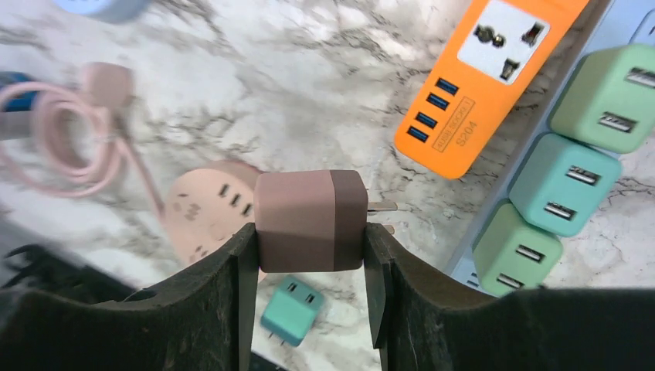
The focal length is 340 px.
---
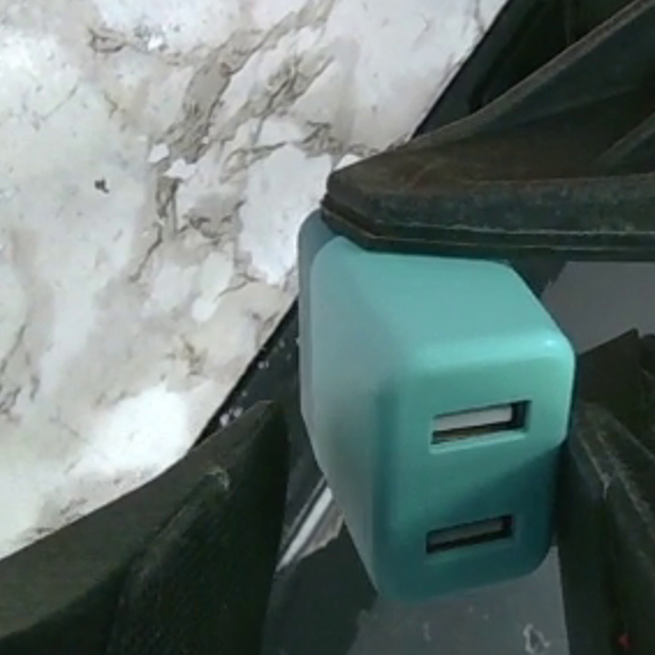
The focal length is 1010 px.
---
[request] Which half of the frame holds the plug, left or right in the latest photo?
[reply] right
